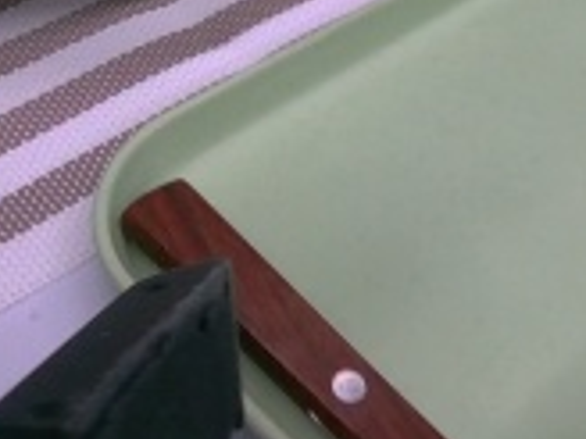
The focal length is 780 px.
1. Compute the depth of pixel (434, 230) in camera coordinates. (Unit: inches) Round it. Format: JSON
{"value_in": 7}
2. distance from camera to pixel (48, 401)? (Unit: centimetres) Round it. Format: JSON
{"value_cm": 7}
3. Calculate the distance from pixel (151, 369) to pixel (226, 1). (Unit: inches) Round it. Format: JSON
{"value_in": 7}
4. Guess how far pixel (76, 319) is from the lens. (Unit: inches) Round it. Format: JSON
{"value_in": 7}
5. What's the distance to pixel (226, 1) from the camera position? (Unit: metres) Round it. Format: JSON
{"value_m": 0.24}
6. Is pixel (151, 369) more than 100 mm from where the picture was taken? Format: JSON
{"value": false}
